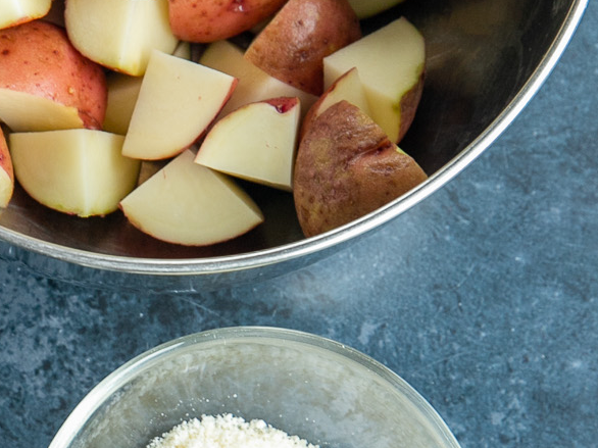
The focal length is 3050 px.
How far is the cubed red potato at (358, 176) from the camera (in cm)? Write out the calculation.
Endpoints: (299, 222), (422, 170)
Actual size: about 3.0 cm
Size in the image = sqrt((422 - 299)^2 + (222 - 170)^2) = 134 px
Distance from the camera = focal length * actual size / size in the image = 3050 * 3.0 / 134 = 68.3 cm
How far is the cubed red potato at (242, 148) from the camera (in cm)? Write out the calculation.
Endpoints: (199, 147), (295, 147)
Actual size: about 2.2 cm
Size in the image = 295 - 199 = 96 px
Distance from the camera = focal length * actual size / size in the image = 3050 * 2.2 / 96 = 69.9 cm
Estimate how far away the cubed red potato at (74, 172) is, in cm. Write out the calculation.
Endpoints: (14, 169), (139, 169)
Actual size: about 2.9 cm
Size in the image = 139 - 14 = 125 px
Distance from the camera = focal length * actual size / size in the image = 3050 * 2.9 / 125 = 70.8 cm
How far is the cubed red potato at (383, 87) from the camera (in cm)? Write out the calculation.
Endpoints: (397, 19), (397, 143)
Actual size: about 2.9 cm
Size in the image = 143 - 19 = 124 px
Distance from the camera = focal length * actual size / size in the image = 3050 * 2.9 / 124 = 71.3 cm
